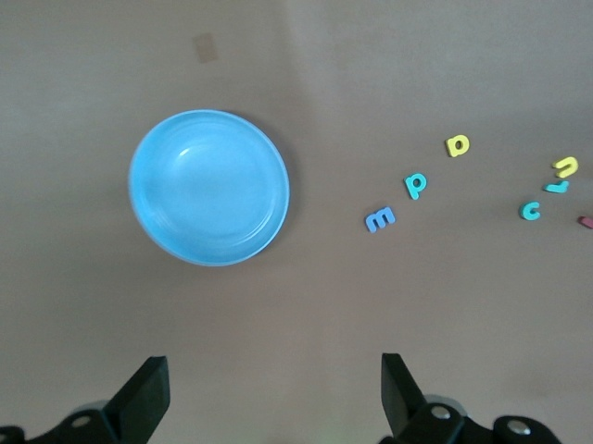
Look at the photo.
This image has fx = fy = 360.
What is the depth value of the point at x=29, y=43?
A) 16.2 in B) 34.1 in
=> A
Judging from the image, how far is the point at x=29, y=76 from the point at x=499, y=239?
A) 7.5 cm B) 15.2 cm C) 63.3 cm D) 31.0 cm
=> C
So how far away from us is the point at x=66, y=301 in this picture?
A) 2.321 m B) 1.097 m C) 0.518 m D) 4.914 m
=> C
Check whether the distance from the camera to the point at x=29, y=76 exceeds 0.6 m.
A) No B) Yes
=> A
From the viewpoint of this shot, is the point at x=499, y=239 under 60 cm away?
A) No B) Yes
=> B
